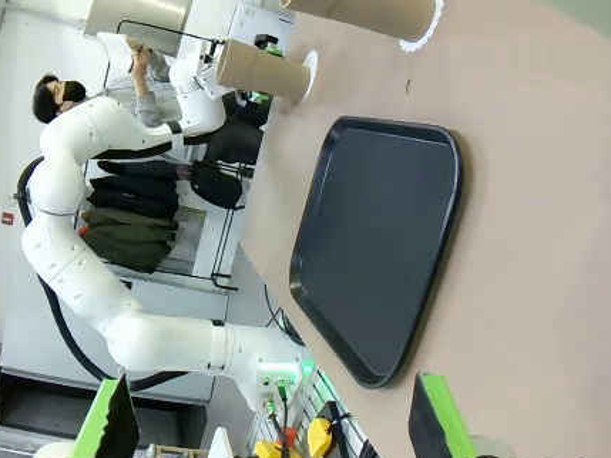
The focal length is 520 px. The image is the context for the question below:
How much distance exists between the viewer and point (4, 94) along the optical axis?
3610 millimetres

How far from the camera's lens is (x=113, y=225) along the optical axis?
4009mm

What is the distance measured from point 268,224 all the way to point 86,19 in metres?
3.630

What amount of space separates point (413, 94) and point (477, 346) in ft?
0.961

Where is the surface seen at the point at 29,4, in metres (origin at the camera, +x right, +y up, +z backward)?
(-2.192, 1.845, -3.502)

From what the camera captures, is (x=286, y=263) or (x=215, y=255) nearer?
(x=286, y=263)

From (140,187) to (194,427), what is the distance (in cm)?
249.8

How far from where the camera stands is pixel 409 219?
51.3 centimetres

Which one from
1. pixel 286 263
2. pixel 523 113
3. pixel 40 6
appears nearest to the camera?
pixel 523 113

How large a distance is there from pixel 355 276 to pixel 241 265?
3.963 m

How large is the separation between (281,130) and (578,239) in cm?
76.3

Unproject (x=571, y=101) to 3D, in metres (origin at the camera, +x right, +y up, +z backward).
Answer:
(0.193, 0.092, -0.333)

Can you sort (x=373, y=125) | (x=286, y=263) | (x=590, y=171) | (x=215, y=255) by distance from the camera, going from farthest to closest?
(x=215, y=255) → (x=286, y=263) → (x=373, y=125) → (x=590, y=171)

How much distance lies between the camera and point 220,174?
14.002ft

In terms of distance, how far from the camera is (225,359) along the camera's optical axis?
3.196 feet

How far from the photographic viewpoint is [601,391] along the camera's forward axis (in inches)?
10.45

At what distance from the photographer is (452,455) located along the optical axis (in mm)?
103

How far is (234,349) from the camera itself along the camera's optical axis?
0.982m

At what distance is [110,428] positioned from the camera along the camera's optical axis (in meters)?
0.112

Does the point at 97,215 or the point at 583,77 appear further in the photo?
the point at 97,215

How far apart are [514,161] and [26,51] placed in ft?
13.906

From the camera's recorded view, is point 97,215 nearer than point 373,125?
No

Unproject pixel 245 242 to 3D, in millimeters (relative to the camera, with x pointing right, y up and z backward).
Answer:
(-126, -29, -1090)
